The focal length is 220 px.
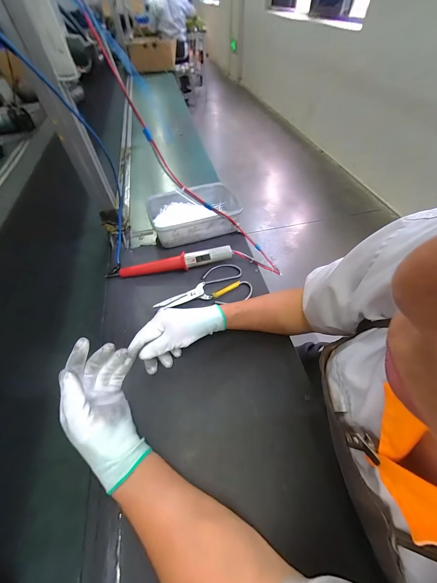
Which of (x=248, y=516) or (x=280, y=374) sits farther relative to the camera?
(x=280, y=374)

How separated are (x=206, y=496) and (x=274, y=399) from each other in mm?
154

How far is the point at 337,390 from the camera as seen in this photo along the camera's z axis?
249 mm

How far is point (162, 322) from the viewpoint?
1.175ft

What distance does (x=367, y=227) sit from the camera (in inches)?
70.89

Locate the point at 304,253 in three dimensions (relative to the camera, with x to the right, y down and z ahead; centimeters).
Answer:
(62.1, -27.8, 162.9)

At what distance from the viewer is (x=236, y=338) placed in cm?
40.4

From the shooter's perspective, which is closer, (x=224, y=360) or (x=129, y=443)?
(x=129, y=443)

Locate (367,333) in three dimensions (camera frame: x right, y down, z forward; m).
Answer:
(0.154, 0.044, 0.231)

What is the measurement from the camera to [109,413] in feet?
0.96

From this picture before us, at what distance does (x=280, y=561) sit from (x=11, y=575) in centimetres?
30.1

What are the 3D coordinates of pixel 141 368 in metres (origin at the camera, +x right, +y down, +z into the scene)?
(-0.130, 0.130, 0.378)

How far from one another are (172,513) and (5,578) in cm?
20.2

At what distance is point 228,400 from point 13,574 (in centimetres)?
30.4

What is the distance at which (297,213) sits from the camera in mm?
1889

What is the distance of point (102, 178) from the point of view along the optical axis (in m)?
0.48

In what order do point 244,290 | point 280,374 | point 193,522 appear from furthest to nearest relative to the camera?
point 244,290 → point 280,374 → point 193,522

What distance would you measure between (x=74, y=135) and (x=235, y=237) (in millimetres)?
380

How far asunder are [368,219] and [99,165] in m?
2.05

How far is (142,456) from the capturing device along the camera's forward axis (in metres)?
0.29

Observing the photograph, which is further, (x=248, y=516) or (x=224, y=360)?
(x=224, y=360)

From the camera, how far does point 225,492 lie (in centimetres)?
28.3

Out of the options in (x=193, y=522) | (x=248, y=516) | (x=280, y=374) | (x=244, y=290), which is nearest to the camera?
(x=193, y=522)
